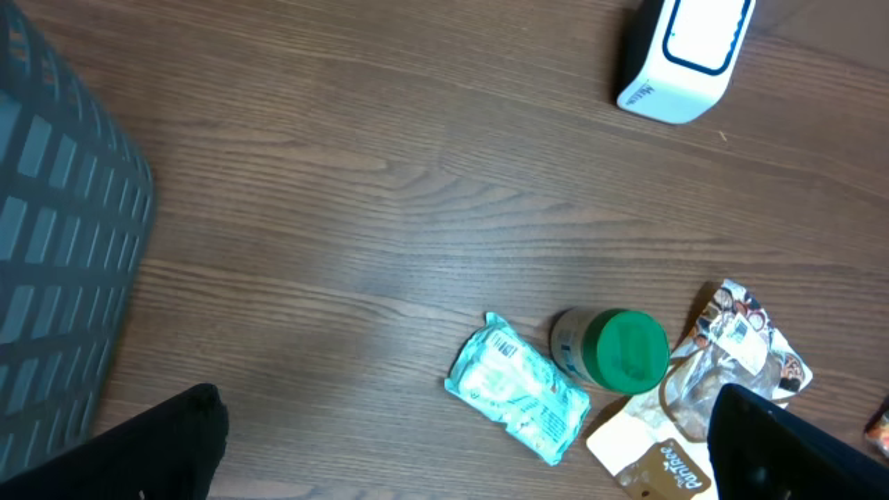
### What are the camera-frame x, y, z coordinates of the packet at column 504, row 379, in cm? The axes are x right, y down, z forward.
(5.0, 11.1, 39.0)

